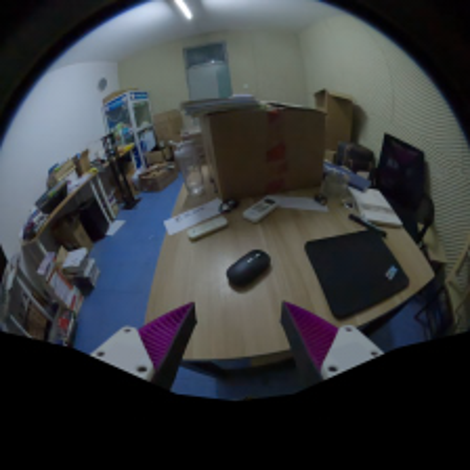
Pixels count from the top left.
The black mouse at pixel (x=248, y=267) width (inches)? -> I'd estimate 2.2 inches.
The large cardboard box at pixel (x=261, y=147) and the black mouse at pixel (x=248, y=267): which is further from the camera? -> The large cardboard box is farther.
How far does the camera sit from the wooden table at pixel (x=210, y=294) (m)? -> Around 0.359 metres.
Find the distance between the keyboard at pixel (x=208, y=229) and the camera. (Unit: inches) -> It's 20.0 inches away.
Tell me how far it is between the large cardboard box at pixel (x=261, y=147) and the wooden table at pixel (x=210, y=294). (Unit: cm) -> I'd say 44.7 centimetres.
